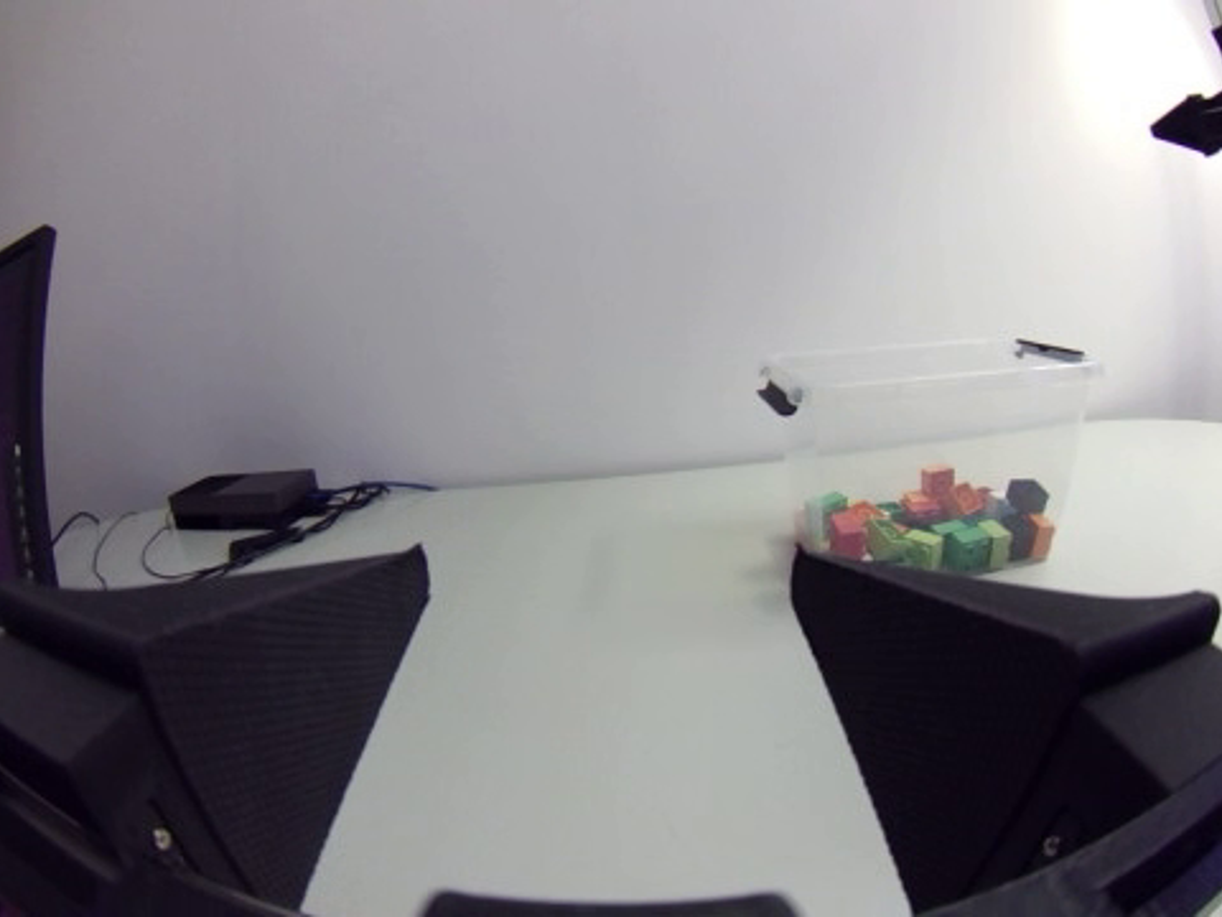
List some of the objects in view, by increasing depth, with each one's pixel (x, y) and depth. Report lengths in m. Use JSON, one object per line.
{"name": "clear plastic box", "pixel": [958, 457], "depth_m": 0.374}
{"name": "colored cube", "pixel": [1029, 497], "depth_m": 0.379}
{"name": "colored cube", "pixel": [938, 480], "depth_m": 0.380}
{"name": "colored cube", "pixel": [963, 500], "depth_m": 0.384}
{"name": "colored cube", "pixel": [920, 508], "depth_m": 0.392}
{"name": "colored cube", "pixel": [966, 548], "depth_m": 0.396}
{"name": "colored cube", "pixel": [999, 556], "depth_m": 0.396}
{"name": "colored cube", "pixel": [922, 548], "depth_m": 0.401}
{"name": "colored cube", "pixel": [846, 536], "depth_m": 0.402}
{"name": "colored cube", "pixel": [887, 543], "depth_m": 0.402}
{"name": "black power adapter box", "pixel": [268, 500], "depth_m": 0.695}

